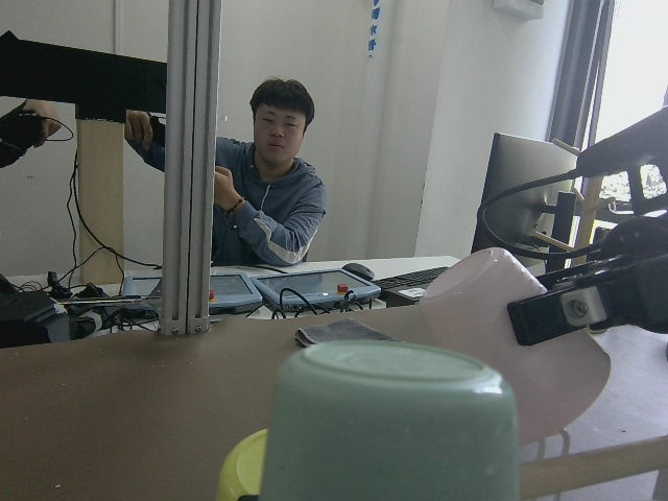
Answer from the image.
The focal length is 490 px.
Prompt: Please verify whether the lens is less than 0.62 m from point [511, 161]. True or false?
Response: False

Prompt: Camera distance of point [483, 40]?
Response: 2.42 m

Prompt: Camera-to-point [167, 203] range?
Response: 0.65 m

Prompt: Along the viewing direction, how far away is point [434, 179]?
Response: 2.44 m

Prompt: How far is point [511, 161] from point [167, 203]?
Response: 0.72 m

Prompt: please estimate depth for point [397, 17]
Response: 2.44 m

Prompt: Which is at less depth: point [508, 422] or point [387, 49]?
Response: Point [508, 422]

